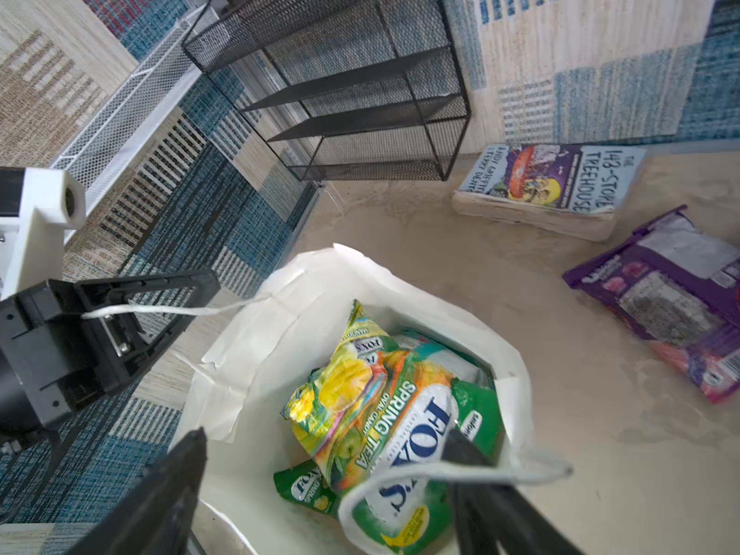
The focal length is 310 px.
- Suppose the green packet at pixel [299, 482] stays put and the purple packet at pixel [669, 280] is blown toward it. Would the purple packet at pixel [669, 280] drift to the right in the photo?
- no
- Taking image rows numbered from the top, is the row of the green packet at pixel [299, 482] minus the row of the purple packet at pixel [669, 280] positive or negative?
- positive
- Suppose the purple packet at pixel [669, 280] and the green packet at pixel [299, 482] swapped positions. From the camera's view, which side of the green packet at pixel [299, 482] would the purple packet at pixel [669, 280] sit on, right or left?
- left
